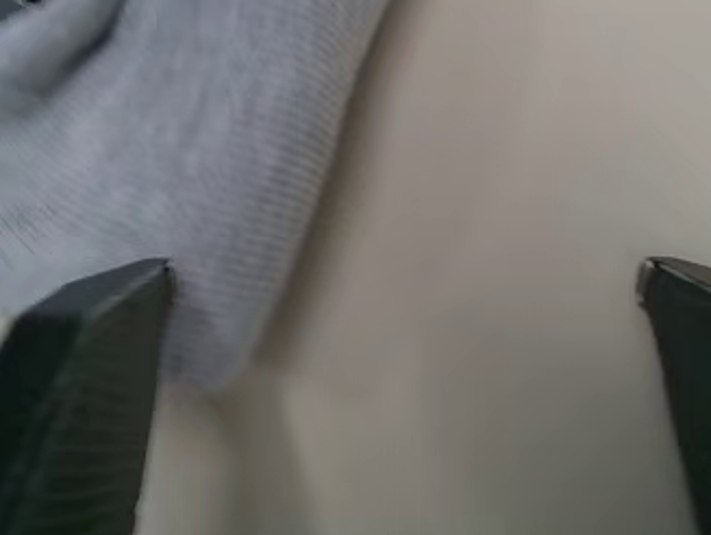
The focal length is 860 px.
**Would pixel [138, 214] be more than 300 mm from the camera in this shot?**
No.

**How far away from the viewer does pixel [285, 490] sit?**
122 mm.

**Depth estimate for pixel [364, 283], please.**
123 mm.

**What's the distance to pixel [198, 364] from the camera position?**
117 mm.

